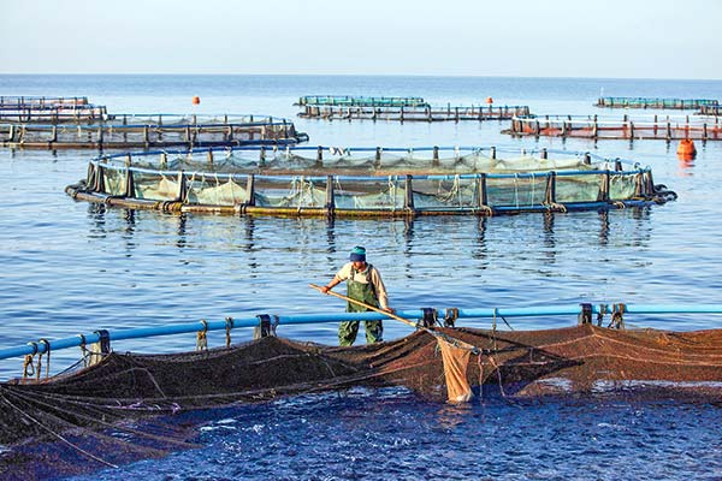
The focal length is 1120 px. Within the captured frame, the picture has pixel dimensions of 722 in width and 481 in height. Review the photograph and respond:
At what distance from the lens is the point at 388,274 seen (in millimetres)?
26609

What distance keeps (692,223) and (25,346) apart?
2877 cm

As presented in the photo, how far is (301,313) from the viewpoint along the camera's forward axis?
22.2 metres

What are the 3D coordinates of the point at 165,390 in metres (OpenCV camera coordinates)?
(-2.23, 1.71, 12.83)

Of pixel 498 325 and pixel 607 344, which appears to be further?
pixel 498 325

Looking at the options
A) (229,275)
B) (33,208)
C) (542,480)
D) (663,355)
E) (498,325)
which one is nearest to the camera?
(542,480)

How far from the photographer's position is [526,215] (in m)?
36.1

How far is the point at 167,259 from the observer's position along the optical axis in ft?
94.3

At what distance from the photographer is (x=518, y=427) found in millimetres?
13016

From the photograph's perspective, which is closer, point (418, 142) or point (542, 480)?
point (542, 480)

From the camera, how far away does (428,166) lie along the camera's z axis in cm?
4166

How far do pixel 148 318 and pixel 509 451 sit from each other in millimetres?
11119

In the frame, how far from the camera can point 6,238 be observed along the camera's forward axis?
32.8 metres

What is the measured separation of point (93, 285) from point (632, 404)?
583 inches

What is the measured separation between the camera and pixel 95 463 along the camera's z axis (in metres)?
11.5

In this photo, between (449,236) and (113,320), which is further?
(449,236)

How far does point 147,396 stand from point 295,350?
75.2 inches

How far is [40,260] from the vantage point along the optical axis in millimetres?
29078

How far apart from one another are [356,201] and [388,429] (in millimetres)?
22157

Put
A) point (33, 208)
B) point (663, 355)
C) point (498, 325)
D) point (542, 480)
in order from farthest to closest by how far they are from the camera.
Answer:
point (33, 208) → point (498, 325) → point (663, 355) → point (542, 480)

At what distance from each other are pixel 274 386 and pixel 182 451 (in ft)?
5.83

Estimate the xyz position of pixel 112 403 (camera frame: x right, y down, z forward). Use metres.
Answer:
(-2.72, 1.78, 12.30)

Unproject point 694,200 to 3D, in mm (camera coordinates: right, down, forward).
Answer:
(12885, -1555, 43344)
